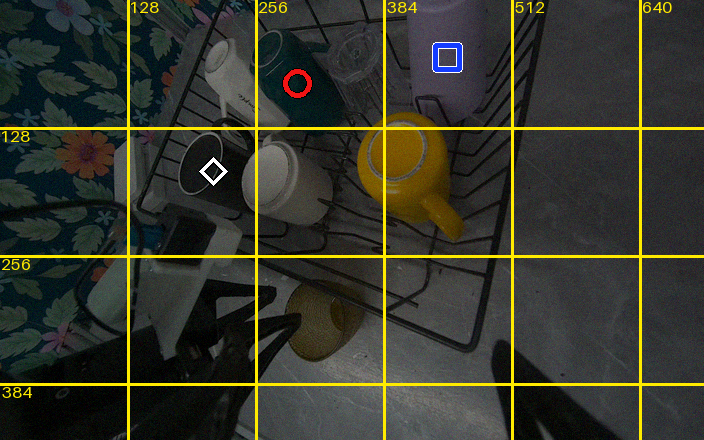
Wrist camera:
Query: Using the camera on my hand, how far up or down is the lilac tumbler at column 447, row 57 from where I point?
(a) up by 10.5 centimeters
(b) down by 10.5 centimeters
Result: (a) up by 10.5 centimeters
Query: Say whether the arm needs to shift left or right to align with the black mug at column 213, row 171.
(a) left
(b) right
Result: (a) left
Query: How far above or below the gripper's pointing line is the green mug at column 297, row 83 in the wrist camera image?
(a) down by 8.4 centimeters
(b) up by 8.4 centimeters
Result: (b) up by 8.4 centimeters
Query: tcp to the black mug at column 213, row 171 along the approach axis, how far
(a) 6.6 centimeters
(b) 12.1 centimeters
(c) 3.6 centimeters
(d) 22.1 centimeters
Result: (d) 22.1 centimeters
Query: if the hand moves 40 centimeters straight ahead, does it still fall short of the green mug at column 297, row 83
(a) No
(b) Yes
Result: (a) No
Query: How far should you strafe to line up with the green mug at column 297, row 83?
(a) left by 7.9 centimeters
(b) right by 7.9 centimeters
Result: (a) left by 7.9 centimeters
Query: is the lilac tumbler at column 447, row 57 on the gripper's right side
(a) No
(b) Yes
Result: (b) Yes
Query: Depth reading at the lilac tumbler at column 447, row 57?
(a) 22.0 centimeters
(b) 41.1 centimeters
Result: (a) 22.0 centimeters
